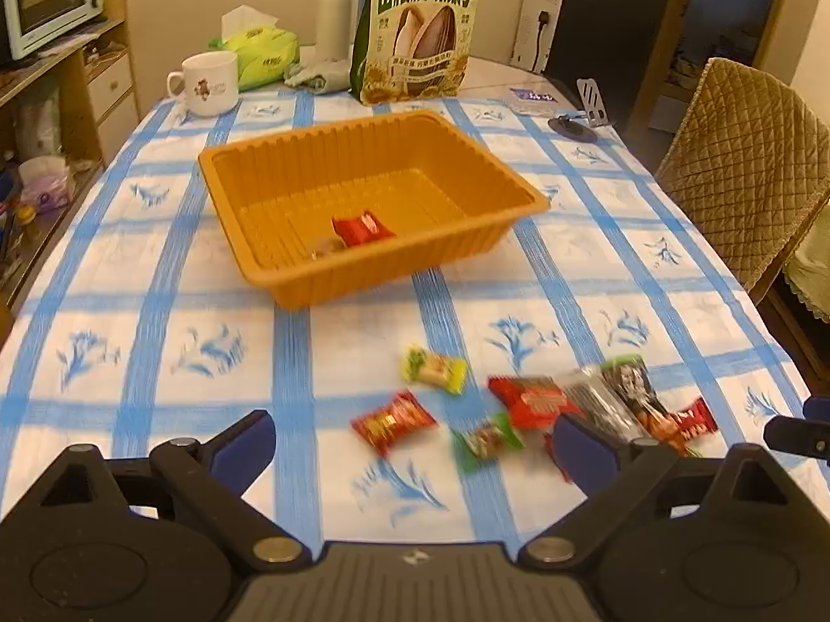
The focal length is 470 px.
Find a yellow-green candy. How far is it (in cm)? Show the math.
Pixel: (434, 368)
Edges: (403, 361), (466, 379)
Span in pixels = sqrt((466 - 403)^2 + (379 - 361)^2) = 66 px
True span: about 4.7 cm
Distance = focal length * true span / span in pixels = 470 * 4.7 / 66 = 33.5 cm
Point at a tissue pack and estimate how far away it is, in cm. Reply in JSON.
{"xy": [255, 54], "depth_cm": 65.3}
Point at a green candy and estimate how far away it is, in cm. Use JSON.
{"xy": [488, 439], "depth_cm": 29.0}
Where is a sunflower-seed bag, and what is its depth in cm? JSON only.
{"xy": [417, 27], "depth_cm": 60.3}
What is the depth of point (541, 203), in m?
0.406
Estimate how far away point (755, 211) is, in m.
0.782
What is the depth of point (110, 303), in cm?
34.3
